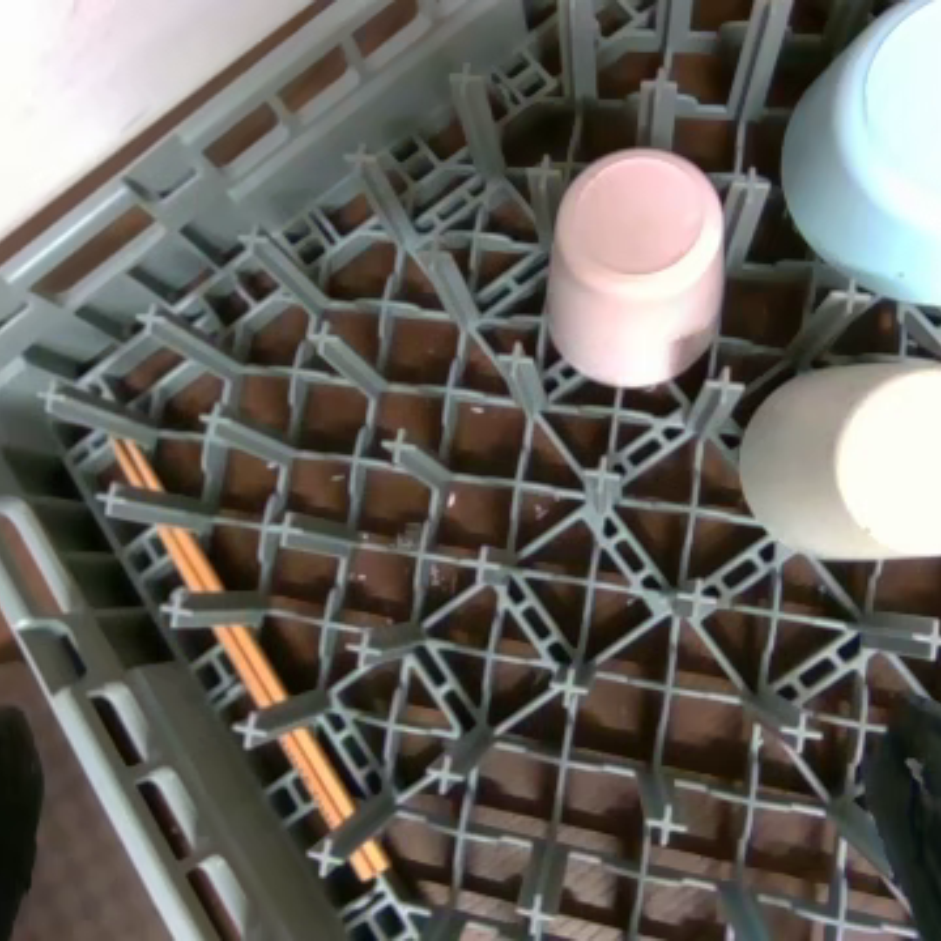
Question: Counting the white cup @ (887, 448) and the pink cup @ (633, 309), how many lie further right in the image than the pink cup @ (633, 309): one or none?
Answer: one

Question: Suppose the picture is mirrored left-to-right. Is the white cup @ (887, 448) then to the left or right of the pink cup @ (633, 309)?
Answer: left

